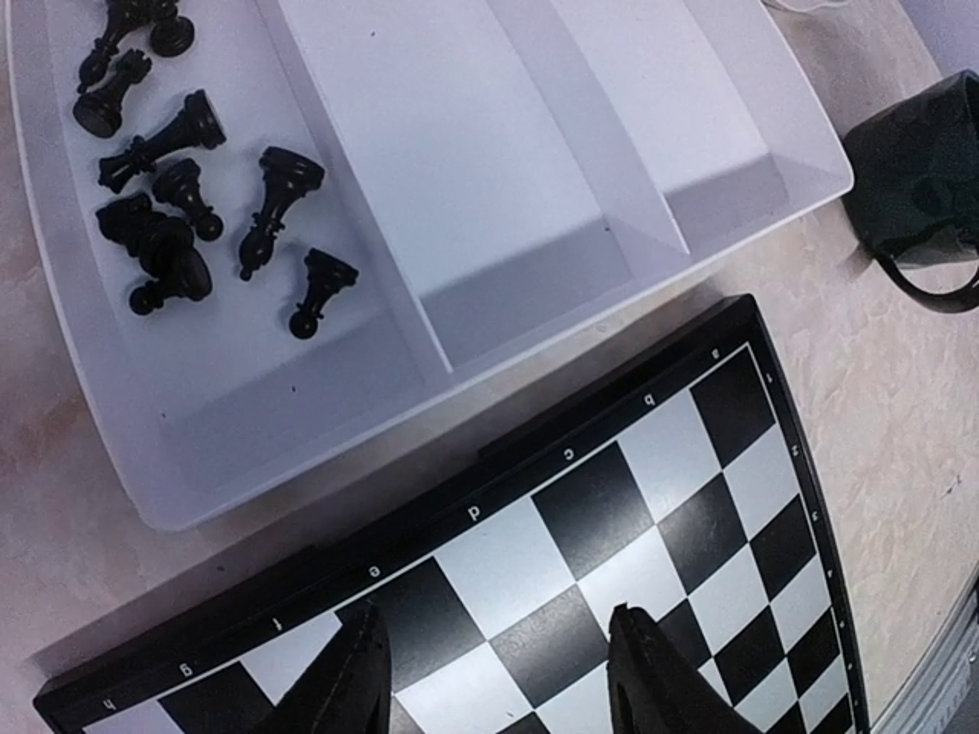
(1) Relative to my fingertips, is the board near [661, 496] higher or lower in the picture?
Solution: Higher
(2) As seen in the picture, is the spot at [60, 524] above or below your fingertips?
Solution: Above
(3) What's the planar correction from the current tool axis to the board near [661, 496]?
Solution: Right: 2.1 in, down: 0.8 in
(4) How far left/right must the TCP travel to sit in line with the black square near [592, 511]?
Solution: Right: 1.2 in
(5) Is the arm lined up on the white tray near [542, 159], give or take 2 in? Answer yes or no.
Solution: No
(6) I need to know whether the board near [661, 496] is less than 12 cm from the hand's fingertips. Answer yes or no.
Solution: Yes
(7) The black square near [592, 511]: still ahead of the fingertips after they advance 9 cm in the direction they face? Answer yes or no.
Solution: No
